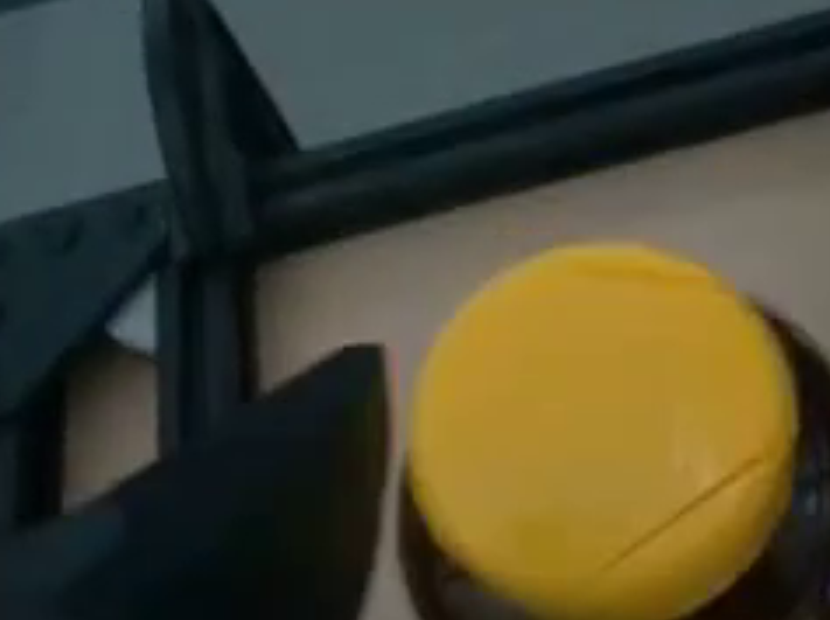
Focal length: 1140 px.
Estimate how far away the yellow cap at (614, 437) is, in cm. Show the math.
Physical size ≈ 3.3 cm
Endpoints: (411, 437), (793, 437)
Apparent size = 793 - 411 = 382 px
Depth = focal length × physical size / apparent size = 1140 × 3.3 / 382 = 9.8 cm
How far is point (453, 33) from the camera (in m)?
1.472
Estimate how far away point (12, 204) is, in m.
1.449
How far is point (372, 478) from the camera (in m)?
0.099
